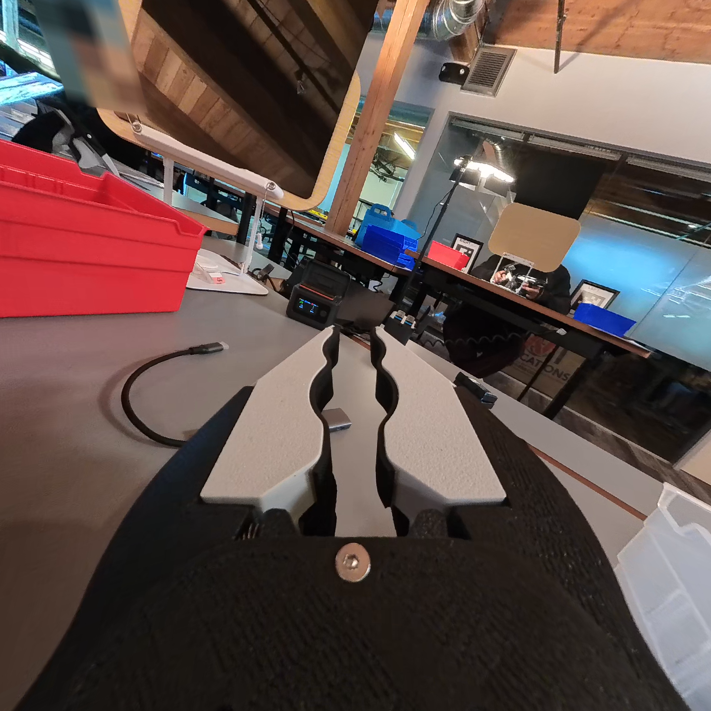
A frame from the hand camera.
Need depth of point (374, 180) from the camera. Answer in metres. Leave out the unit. 4.088
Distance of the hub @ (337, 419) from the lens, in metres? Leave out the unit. 0.272
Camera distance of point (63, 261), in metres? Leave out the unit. 0.235
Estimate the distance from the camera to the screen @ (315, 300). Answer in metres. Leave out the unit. 0.454
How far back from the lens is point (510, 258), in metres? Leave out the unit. 1.471
